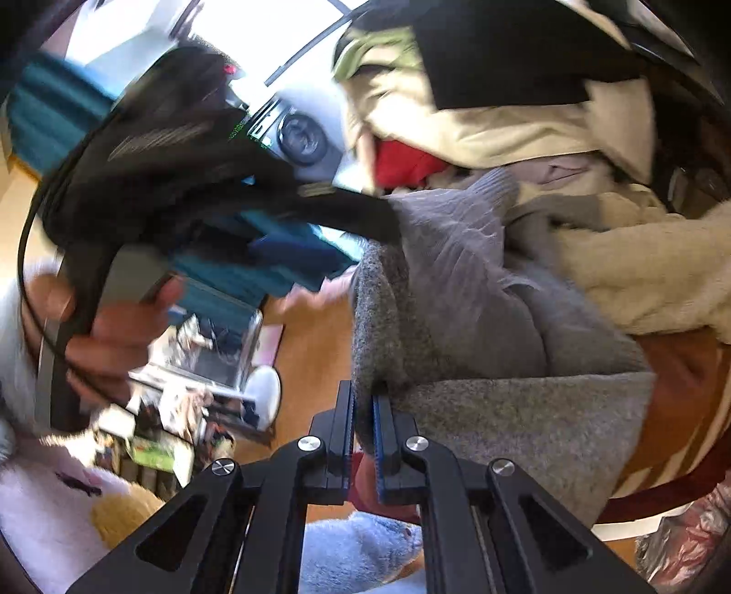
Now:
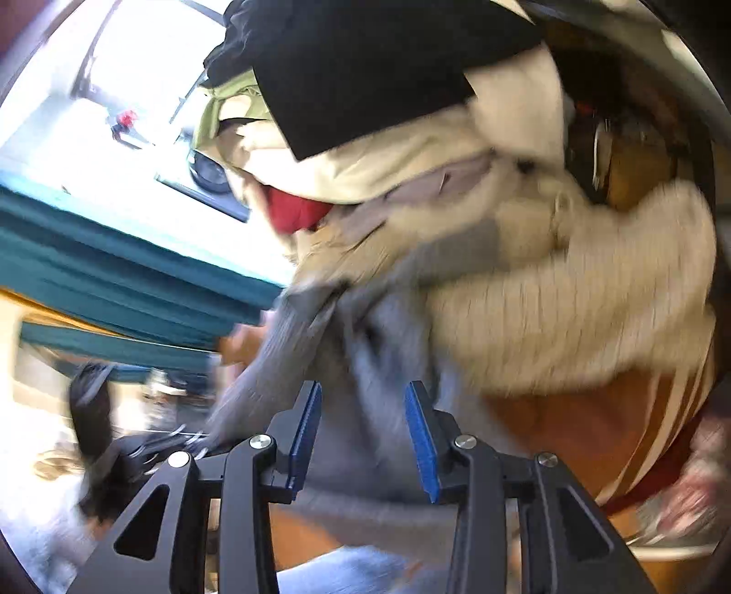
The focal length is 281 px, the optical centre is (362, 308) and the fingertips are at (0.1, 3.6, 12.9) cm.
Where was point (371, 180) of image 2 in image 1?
[489, 152]
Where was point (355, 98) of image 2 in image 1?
[498, 74]
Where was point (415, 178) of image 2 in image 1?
[528, 161]
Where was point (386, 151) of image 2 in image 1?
[508, 129]
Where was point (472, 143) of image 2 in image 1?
[581, 142]
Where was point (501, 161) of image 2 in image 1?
[598, 166]
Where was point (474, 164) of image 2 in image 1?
[576, 163]
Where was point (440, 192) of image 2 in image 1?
[545, 180]
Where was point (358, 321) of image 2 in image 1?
[505, 233]
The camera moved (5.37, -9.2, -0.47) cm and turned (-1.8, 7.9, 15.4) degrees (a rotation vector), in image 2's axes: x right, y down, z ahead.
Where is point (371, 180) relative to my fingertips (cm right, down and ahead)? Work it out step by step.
Same point in image 1: (489, 152)
Lens distortion: too large to triangulate
Depth: about 31.0 cm
Right of the camera: about 1.0 cm
Down from the camera: about -15.3 cm
Offset = (right, down, depth) - fingertips = (1.0, -15.3, 31.0) - (0.1, 3.6, 12.9) = (0.9, -18.9, 18.1) cm
Would the fingertips close on that exact spot? no
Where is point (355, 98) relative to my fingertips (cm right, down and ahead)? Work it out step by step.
Same point in image 1: (498, 74)
Lens distortion: too large to triangulate
Depth: about 20.6 cm
Right of the camera: about -0.7 cm
Down from the camera: about -19.4 cm
Offset = (right, down, depth) - fingertips = (-0.7, -19.4, 20.6) - (0.1, 3.6, 12.9) = (-0.8, -23.0, 7.7) cm
Would the fingertips close on that exact spot? no
